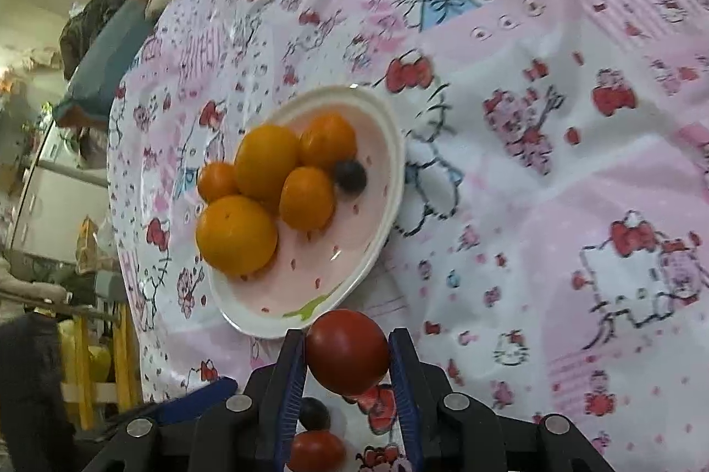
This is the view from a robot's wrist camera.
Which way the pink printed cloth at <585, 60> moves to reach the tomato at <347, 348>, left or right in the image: left.
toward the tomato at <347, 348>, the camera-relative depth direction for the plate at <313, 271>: closer
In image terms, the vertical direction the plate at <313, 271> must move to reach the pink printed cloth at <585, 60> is up.
